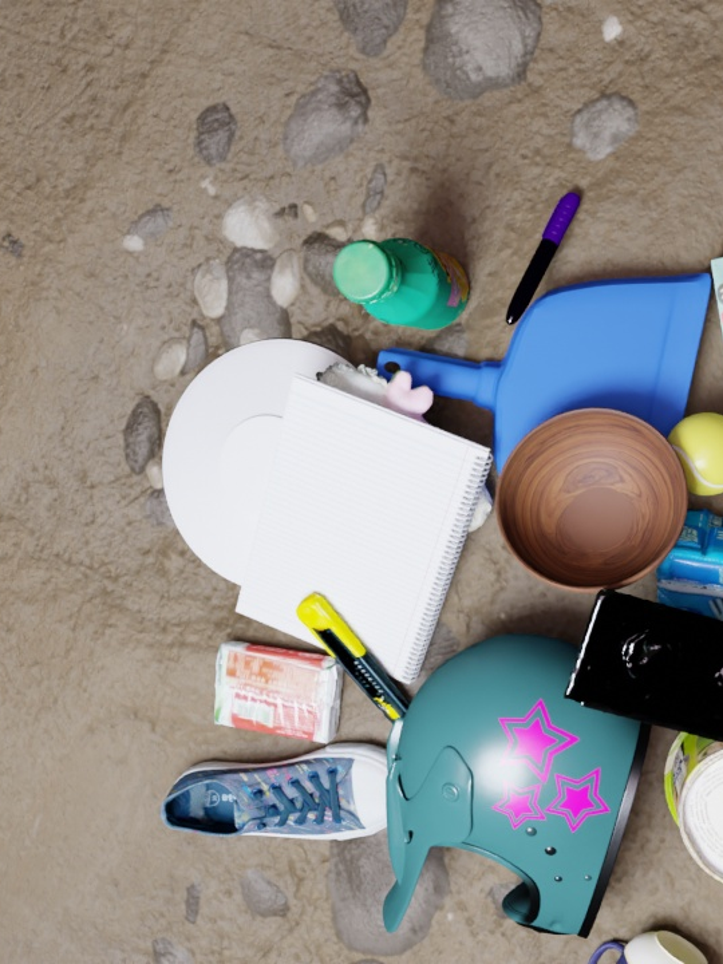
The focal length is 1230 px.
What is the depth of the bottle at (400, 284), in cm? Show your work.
Edge pixels: (337, 253), (464, 309)
True size ≈ 11.0 cm
Apparent size = √((464 - 337)² + (309 - 253)²) = 139 px
Distance from the camera = focal length · true size / apparent size = 1230 · 11.0 / 139 = 97.3 cm
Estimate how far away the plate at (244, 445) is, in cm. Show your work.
Edge pixels: (307, 341), (205, 564)
True size ≈ 21.9 cm
Apparent size = √((307 - 205)² + (564 - 341)²) = 245 px
Distance from the camera = focal length · true size / apparent size = 1230 · 21.9 / 245 = 109.9 cm
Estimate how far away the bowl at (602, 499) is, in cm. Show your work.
Edge pixels: (493, 499), (687, 499)
True size ≈ 15.2 cm
Apparent size = 687 - 493 = 194 px
Distance from the camera = focal length · true size / apparent size = 1230 · 15.2 / 194 = 96.4 cm
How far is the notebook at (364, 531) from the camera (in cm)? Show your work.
Edge pixels: (393, 412), (313, 645)
True size ≈ 21.2 cm
Apparent size = √((393 - 313)² + (645 - 412)²) = 246 px
Distance from the camera = focal length · true size / apparent size = 1230 · 21.2 / 246 = 106.0 cm
